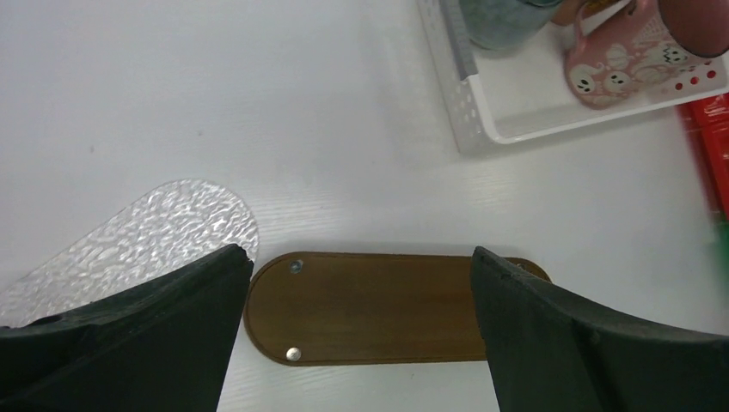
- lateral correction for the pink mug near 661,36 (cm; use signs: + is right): +25.6
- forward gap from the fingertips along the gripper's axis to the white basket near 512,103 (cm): 27.4
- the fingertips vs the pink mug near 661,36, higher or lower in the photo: lower
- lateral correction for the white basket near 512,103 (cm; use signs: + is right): +16.1
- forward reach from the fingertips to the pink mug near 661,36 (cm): 24.2
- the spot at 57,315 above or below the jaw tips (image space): below
